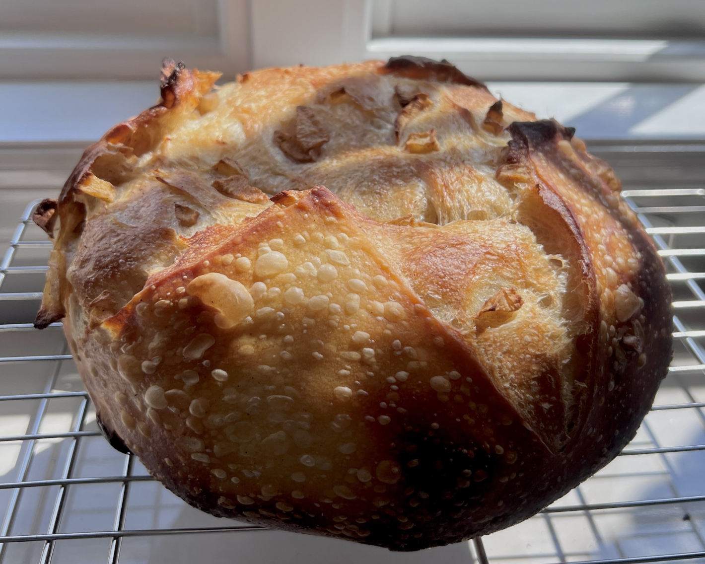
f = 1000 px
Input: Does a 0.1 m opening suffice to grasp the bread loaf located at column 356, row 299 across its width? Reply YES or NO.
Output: NO.
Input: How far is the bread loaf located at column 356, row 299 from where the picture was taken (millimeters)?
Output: Roughly 324 mm.
